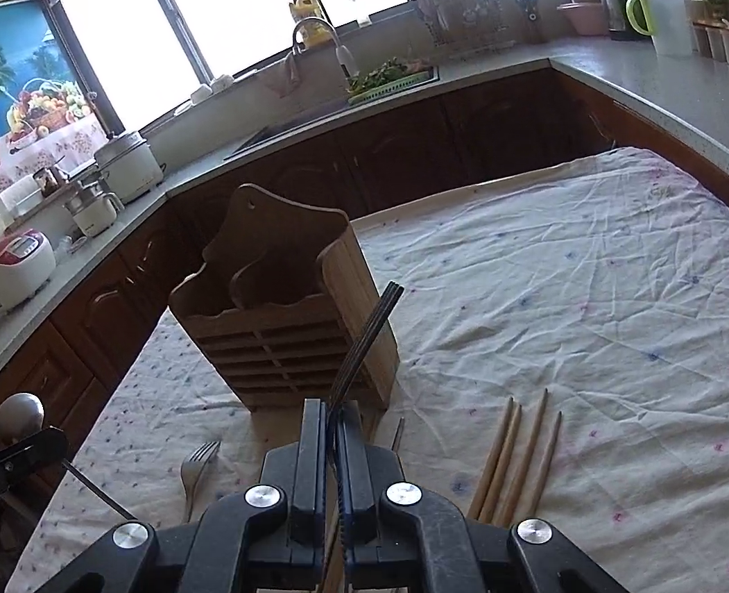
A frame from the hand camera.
* **relative depth the spot at (322, 175) wrt the spot at (10, 391):** 0.58 metres
* **the spot at (483, 108) distance from viewpoint:** 1.15 metres
* **the spot at (515, 24) camera distance:** 1.27 metres
* **the spot at (483, 108) / the spot at (188, 245) distance:** 1.18 metres
* **true distance the spot at (322, 175) to the spot at (10, 391):** 1.14 metres
* **Distance (the spot at (515, 24), the spot at (148, 322)):** 1.68 metres
* **depth offset the spot at (148, 322) relative to the spot at (582, 369):** 1.01 metres
